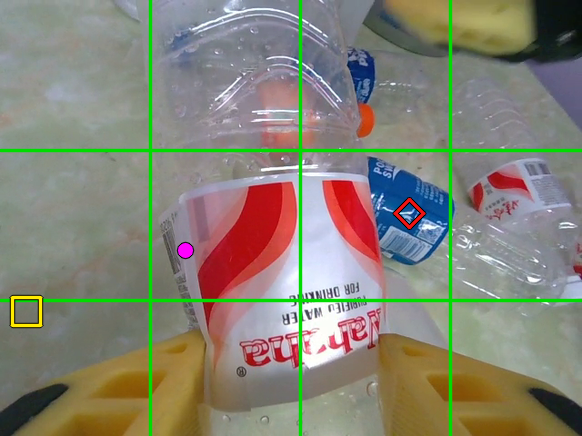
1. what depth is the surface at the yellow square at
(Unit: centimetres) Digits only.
19.3
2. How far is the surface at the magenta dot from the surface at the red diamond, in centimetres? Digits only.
18.7
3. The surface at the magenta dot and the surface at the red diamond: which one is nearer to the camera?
surface at the magenta dot
